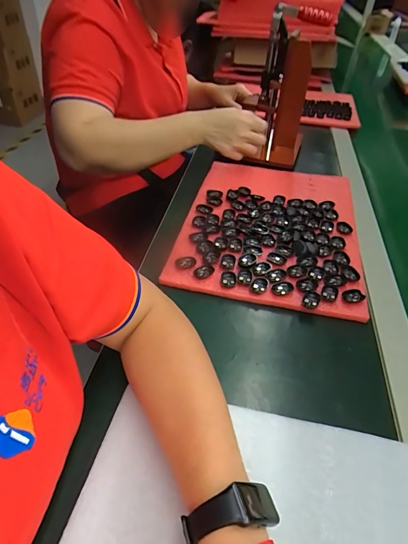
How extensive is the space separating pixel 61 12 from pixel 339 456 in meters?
0.75

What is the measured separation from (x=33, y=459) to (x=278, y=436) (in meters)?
0.20

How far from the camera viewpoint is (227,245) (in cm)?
50.6

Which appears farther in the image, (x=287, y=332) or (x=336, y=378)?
(x=287, y=332)

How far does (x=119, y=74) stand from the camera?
631 mm

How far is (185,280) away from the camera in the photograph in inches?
17.85

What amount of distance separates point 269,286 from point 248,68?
0.90 metres

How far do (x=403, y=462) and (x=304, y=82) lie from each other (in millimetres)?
688

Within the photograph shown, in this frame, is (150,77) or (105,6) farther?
(150,77)

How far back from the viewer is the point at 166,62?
0.76m

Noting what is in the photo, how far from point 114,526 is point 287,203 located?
48.8cm

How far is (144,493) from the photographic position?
28.3 cm

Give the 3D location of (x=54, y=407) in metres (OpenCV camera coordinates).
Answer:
(-0.104, 0.094, 0.247)

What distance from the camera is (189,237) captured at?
52.2 centimetres

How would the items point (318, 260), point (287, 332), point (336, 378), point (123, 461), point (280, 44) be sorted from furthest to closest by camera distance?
point (280, 44) > point (318, 260) > point (287, 332) > point (336, 378) > point (123, 461)

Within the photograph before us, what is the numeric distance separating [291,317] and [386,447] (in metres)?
0.17

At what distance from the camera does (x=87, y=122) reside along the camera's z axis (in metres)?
0.60

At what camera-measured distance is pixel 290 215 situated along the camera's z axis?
571 millimetres

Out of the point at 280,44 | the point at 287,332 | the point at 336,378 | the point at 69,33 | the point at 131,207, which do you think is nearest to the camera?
the point at 336,378

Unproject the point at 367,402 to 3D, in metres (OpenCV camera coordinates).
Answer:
(0.154, 0.123, 0.337)

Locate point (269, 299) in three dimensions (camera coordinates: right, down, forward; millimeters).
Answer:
(80, 34, 437)

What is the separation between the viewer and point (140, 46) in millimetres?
674

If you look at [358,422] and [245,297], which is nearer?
[358,422]
